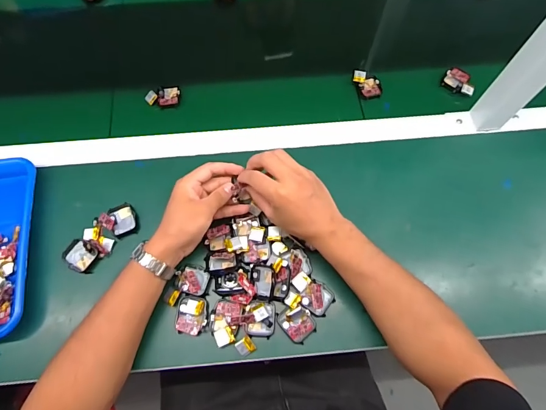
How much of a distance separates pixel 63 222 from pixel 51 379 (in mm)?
213

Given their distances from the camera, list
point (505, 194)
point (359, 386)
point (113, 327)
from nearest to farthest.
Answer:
point (113, 327) < point (505, 194) < point (359, 386)

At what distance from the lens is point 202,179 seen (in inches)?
17.62

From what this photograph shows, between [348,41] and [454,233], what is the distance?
794 mm

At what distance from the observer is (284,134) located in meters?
0.573

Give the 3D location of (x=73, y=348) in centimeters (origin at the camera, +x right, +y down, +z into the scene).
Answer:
(-21.3, 15.2, 37.5)

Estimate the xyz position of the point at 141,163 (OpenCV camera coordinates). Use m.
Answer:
(-0.205, -0.065, 0.546)

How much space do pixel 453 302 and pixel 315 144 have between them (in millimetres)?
294

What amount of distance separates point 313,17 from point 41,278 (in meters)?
0.991

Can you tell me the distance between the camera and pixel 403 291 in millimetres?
401

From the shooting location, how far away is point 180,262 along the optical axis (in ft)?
1.513

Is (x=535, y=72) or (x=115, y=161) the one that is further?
(x=115, y=161)

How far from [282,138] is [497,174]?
329 mm

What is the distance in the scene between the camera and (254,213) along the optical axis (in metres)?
0.480

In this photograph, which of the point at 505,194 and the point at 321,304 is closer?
the point at 321,304

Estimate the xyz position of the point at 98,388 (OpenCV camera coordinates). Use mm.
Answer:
(-189, 199, 381)

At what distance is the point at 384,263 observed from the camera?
406mm

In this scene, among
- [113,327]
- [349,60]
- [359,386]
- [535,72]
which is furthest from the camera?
[349,60]

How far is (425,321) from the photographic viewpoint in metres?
0.390

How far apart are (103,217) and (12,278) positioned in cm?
13.0

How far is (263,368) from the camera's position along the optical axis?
0.616 meters

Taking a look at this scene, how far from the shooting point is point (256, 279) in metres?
0.462

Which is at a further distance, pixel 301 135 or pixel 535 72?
pixel 301 135
